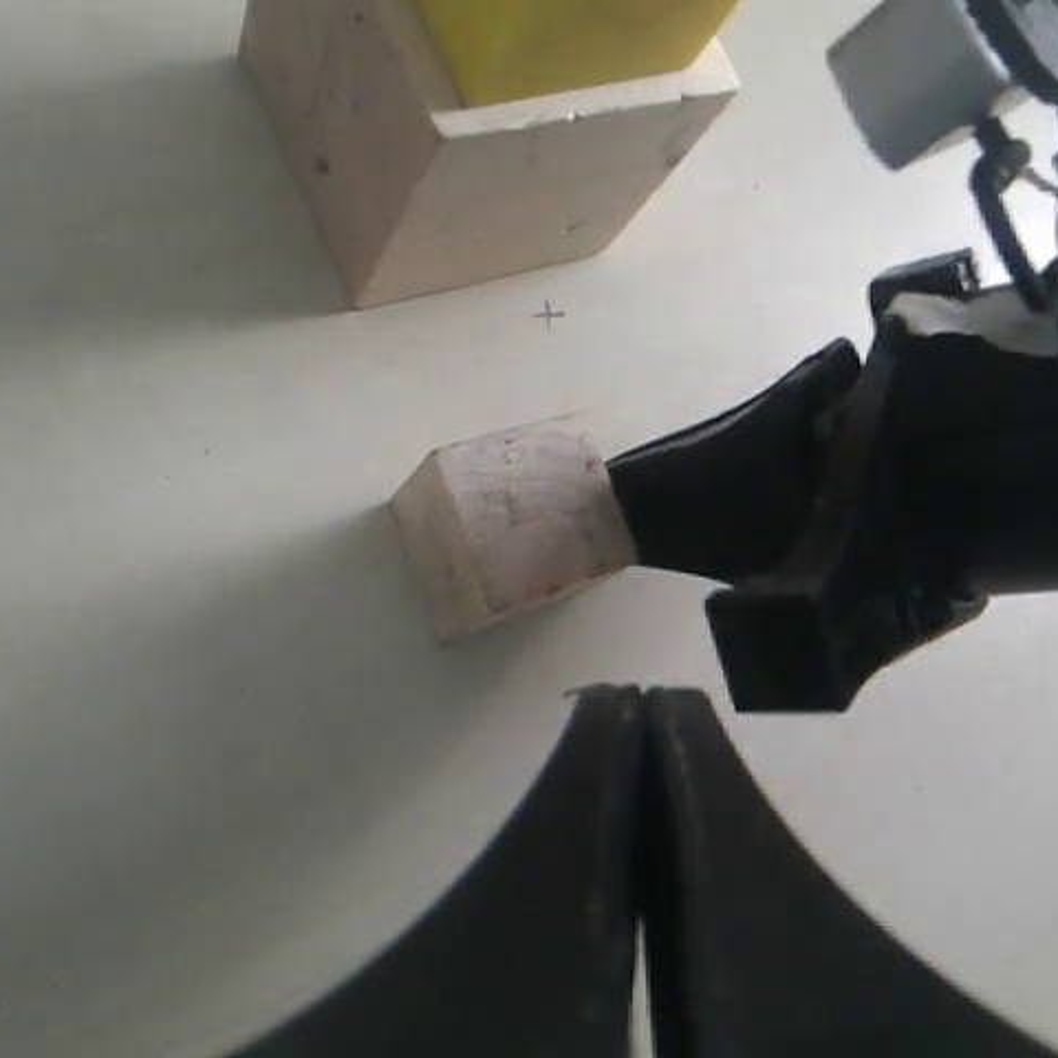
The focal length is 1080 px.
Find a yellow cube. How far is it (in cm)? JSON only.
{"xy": [510, 49], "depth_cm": 20.8}
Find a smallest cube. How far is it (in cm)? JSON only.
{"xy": [510, 519], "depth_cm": 23.4}
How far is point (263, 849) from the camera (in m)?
0.234
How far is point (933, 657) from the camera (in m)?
0.331
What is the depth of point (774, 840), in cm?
8.5
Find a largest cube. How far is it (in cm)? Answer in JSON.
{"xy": [437, 192], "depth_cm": 23.6}
